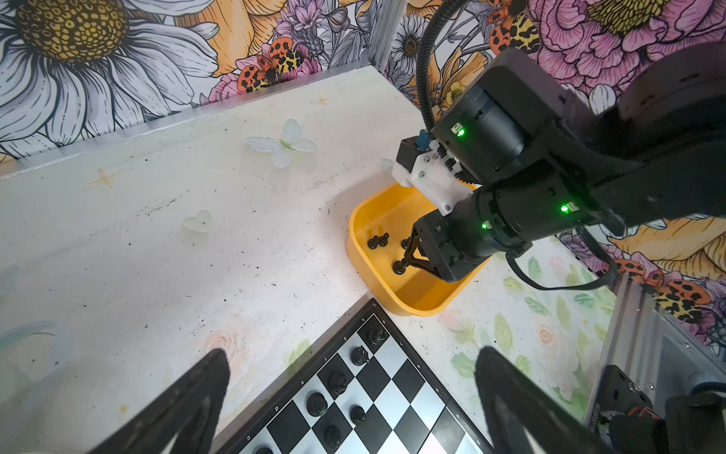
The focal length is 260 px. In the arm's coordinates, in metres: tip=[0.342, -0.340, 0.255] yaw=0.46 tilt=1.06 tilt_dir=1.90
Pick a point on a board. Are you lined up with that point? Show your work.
Board: pixel (417, 421)
Where the gripper would land if it went straight down: (302, 386)
Error right in the image ≈ 0.132 m
Error up in the image ≈ -0.032 m
Image right, in the arm's axes = (cos(yaw), sin(yaw)) = (cos(0.46), sin(0.46)) = (0.896, 0.444)
Image up, in the arm's axes = (-sin(yaw), cos(yaw)) = (-0.444, 0.896)
Move = error right × image right + error up × image up = 0.132 × (0.896, 0.444) + (-0.032) × (-0.444, 0.896) = (0.132, 0.030) m
New position = tip + move = (0.342, -0.340) + (0.132, 0.030) = (0.474, -0.310) m
Distance to move = √(0.132² + 0.030²) = 0.135 m
Lined up (within 0.02 m)? 0.135 ≥ 0.02, so no
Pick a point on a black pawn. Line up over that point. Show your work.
Black pawn: pixel (316, 401)
Where the gripper would land if it went straight down: (302, 386)
Error right in the image ≈ 0.015 m
Error up in the image ≈ -0.012 m
Image right, in the arm's axes = (cos(yaw), sin(yaw)) = (cos(0.46), sin(0.46)) = (0.896, 0.444)
Image up, in the arm's axes = (-sin(yaw), cos(yaw)) = (-0.444, 0.896)
Move = error right × image right + error up × image up = 0.015 × (0.896, 0.444) + (-0.012) × (-0.444, 0.896) = (0.019, -0.004) m
New position = tip + move = (0.342, -0.340) + (0.019, -0.004) = (0.361, -0.344) m
Distance to move = √(0.019² + (-0.004)²) = 0.019 m
Lined up already (within 0.02 m)? 0.019 < 0.02, so yes
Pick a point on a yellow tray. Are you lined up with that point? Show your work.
Yellow tray: pixel (412, 294)
Where the gripper would land if it went straight down: (302, 386)
Error right in the image ≈ 0.149 m
Error up in the image ≈ 0.108 m
Image right, in the arm's axes = (cos(yaw), sin(yaw)) = (cos(0.46), sin(0.46)) = (0.896, 0.444)
Image up, in the arm's axes = (-sin(yaw), cos(yaw)) = (-0.444, 0.896)
Move = error right × image right + error up × image up = 0.149 × (0.896, 0.444) + 0.108 × (-0.444, 0.896) = (0.086, 0.163) m
New position = tip + move = (0.342, -0.340) + (0.086, 0.163) = (0.428, -0.177) m
Distance to move = √(0.086² + 0.163²) = 0.184 m
Lined up (within 0.02 m)? 0.184 ≥ 0.02, so no
